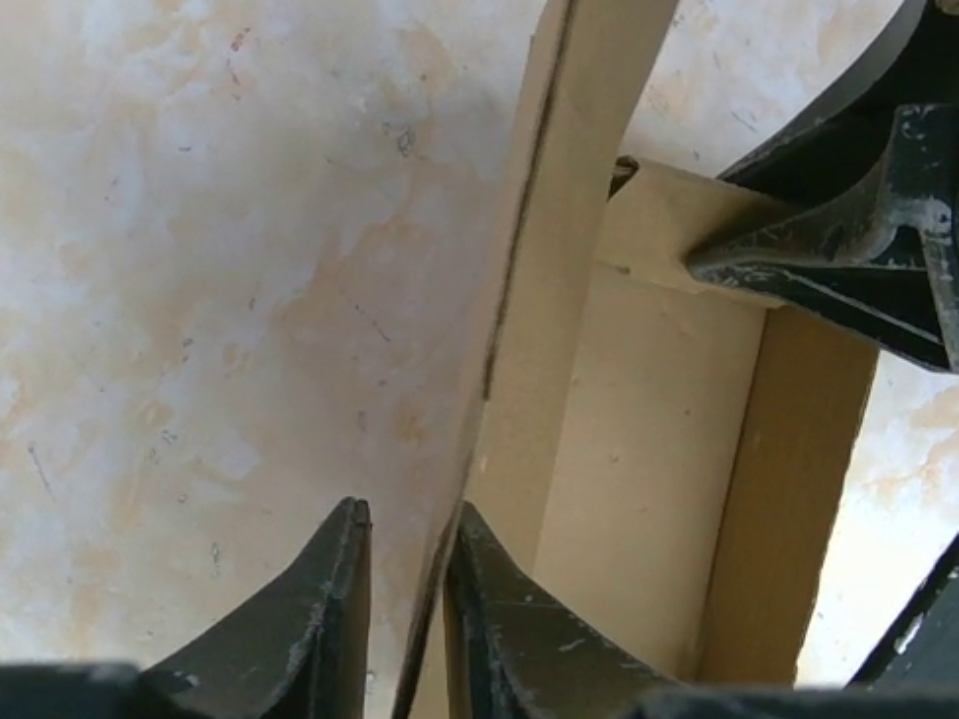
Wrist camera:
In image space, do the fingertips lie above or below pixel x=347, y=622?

above

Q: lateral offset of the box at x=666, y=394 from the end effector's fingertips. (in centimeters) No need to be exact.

9cm right

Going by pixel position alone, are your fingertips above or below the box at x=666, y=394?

below

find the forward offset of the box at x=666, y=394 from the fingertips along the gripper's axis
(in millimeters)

approx. 110mm

